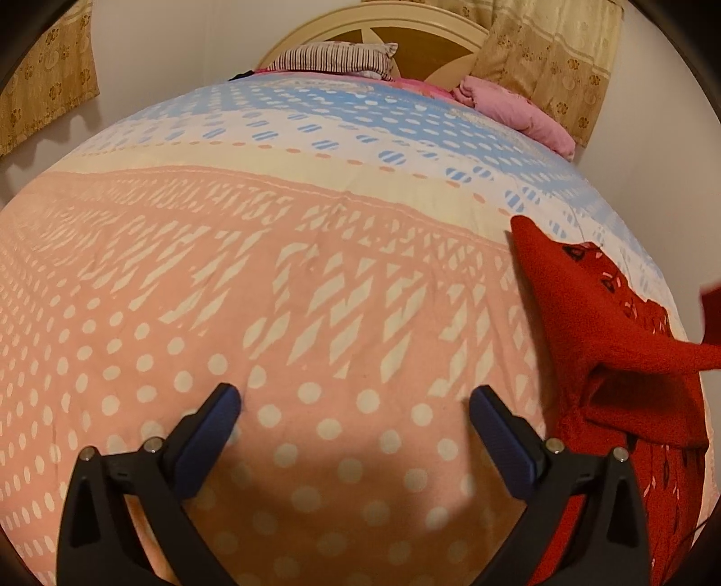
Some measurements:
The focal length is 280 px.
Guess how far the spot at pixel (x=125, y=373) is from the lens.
around 0.090 metres
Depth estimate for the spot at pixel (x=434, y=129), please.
around 0.400 metres
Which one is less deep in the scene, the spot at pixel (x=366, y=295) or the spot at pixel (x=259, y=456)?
the spot at pixel (x=259, y=456)
